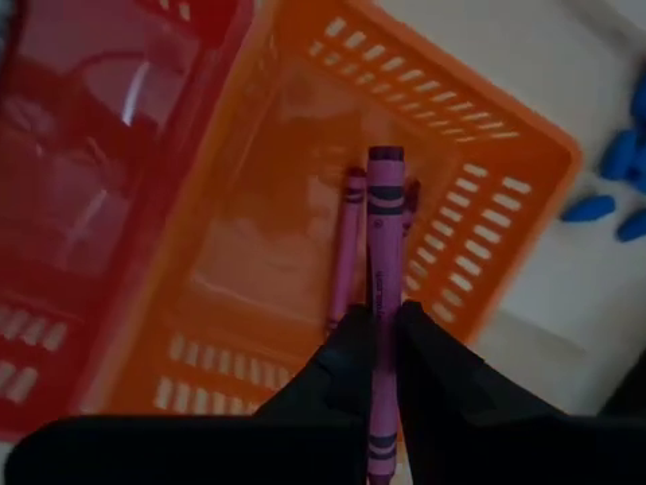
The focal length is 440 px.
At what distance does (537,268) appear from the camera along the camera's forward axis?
21.4 cm

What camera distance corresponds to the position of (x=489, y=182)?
0.172 meters

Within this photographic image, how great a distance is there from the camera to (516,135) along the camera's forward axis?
0.479ft

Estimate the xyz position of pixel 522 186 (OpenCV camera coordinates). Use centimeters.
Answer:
(7.3, -2.0, 15.6)

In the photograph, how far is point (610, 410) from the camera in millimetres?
253

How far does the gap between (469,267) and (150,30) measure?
0.144 m

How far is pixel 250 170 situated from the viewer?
17.5 cm

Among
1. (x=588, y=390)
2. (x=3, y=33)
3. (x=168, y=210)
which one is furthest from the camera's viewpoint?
(x=588, y=390)

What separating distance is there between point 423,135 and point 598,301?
5.39 inches

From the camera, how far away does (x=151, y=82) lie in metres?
0.159

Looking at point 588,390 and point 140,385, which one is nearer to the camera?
point 140,385

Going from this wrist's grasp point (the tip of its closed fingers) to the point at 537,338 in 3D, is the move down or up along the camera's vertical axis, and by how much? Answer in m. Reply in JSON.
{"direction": "down", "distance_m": 0.032}

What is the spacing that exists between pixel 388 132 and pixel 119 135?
103 mm

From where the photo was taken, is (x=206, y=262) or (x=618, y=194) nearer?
(x=206, y=262)

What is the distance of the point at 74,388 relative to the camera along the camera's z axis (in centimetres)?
15.7

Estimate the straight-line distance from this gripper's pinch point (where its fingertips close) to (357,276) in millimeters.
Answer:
85

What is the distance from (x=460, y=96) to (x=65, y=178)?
0.143m

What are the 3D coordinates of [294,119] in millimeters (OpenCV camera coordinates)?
(-11, -48, 171)

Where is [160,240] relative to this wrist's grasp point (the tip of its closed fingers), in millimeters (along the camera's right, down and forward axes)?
(-60, -20, 14)

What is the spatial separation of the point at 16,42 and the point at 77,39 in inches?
0.73

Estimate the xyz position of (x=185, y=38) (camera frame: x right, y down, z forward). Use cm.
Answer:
(-4.9, -7.2, 15.7)

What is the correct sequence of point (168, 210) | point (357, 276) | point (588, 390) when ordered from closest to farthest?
1. point (168, 210)
2. point (357, 276)
3. point (588, 390)

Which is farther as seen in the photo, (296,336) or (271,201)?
(296,336)

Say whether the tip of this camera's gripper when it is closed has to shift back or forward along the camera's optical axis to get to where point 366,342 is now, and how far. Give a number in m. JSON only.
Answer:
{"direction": "back", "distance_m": 0.028}

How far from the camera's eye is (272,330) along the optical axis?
198 mm

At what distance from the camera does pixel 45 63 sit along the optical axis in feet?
0.499
